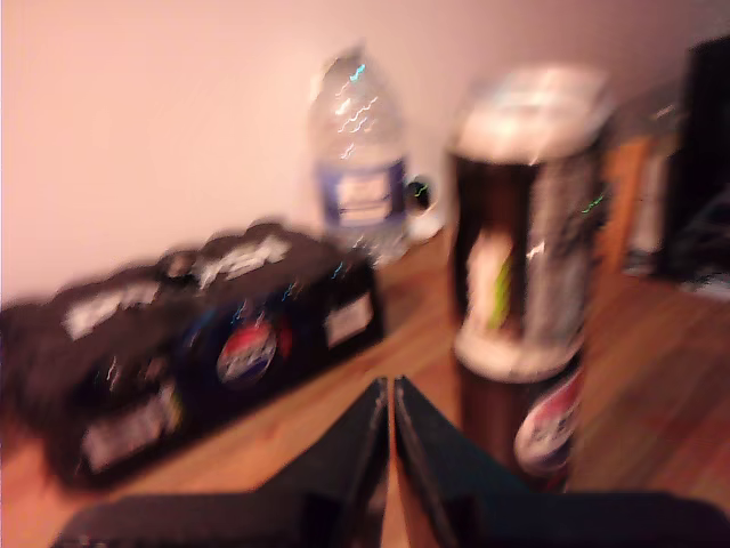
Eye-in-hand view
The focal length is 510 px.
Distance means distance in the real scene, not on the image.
dist the spot at (293,155) to the spot at (419,432)	77 cm.
nearer of the spot at (384,529) and the spot at (124,90)	The spot at (384,529).
the spot at (419,432)/the spot at (293,155) closer to camera	The spot at (419,432).
depth of the spot at (416,523)	10 cm.
the spot at (595,433) depth	49 cm.
depth to the spot at (617,37)	142 cm.
